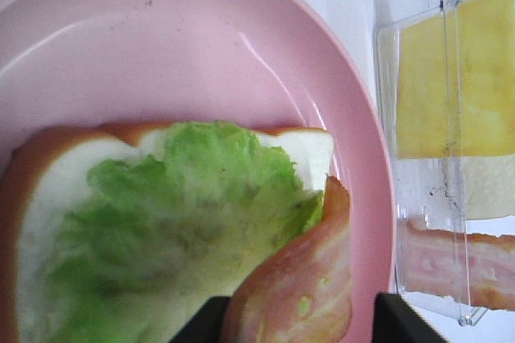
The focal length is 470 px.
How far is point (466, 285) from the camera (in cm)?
27.5
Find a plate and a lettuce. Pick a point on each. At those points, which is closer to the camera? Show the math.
Plate: at (253, 61), depth: about 19.1 cm
Lettuce: at (176, 222), depth: about 14.6 cm
Comparison: 14.6 < 19.1
Closer: lettuce
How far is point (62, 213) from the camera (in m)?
0.124
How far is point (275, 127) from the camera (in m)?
0.208
